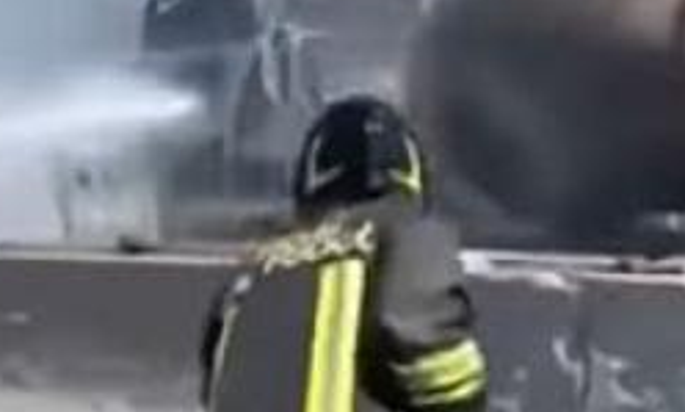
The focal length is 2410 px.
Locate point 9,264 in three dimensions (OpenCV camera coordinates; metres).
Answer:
(-1.46, 0.25, 10.65)

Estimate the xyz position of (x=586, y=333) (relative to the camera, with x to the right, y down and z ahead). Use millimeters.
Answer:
(755, 393, 7436)

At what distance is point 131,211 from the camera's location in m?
14.0

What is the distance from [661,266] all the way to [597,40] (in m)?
1.73

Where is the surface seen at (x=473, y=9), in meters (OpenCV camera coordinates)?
(0.55, -0.81, 10.03)

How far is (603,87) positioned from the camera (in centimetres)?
927

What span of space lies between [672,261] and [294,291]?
4.84m

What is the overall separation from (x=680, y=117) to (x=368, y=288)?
5.28 m

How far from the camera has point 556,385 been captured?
24.6 feet

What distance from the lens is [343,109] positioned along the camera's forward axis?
4.02m

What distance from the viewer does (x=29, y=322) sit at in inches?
409

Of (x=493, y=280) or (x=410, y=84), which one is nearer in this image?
(x=493, y=280)

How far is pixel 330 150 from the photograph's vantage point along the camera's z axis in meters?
4.03

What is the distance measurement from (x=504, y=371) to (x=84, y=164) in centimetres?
679

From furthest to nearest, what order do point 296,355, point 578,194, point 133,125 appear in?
point 133,125, point 578,194, point 296,355

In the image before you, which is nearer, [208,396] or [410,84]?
[208,396]

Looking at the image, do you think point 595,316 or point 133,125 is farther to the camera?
point 133,125

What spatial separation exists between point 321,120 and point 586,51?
212 inches

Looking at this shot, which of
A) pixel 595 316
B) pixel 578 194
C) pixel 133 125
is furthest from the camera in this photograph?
pixel 133 125

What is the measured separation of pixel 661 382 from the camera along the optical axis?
713 centimetres

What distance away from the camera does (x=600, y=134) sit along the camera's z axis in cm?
926

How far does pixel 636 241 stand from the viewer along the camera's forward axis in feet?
30.1

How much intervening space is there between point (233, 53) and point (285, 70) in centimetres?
47
